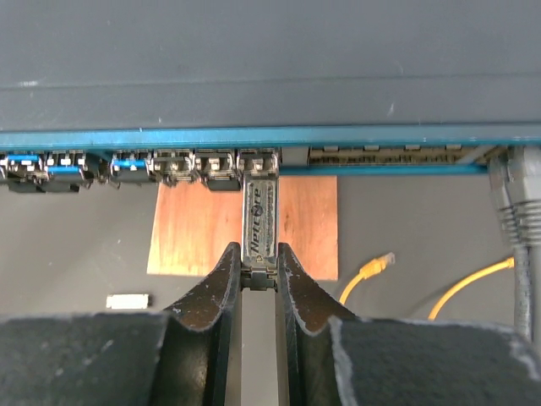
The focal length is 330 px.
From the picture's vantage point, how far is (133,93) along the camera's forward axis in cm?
10.8

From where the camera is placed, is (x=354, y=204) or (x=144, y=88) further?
(x=354, y=204)

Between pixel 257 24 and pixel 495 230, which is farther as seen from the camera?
pixel 495 230

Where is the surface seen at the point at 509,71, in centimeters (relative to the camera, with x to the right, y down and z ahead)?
(7.4, -4.1, 10.1)

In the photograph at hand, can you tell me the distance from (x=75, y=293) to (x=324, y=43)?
0.423 metres

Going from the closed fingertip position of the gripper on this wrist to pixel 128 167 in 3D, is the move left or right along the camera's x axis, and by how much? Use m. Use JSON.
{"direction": "left", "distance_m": 0.045}

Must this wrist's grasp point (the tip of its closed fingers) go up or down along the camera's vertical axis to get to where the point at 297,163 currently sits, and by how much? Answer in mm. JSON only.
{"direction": "up", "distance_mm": 37}

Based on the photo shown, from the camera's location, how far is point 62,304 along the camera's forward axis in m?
0.401

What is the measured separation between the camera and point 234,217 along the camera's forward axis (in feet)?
1.303

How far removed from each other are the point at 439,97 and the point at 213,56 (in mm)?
73

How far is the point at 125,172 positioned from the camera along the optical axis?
0.374 ft

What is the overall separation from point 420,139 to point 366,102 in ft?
0.065

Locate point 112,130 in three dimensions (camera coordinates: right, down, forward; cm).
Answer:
(-5.1, -2.4, 10.7)

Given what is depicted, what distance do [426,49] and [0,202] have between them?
1.788 feet

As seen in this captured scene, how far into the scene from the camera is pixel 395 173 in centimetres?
13.3

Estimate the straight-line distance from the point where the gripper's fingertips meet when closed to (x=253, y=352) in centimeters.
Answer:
25.6

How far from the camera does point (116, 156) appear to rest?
4.46 inches

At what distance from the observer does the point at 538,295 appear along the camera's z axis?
10.8cm

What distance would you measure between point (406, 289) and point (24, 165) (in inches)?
14.15

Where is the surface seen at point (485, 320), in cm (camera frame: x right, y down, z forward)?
(22.9, 12.1, 34.8)

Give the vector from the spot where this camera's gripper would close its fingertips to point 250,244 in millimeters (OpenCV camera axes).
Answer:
(-3, -6, -28)

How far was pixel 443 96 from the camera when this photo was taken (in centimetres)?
10.1

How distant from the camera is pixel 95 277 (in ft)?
1.331

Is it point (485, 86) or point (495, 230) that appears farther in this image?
point (495, 230)

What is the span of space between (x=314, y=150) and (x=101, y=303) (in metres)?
0.379
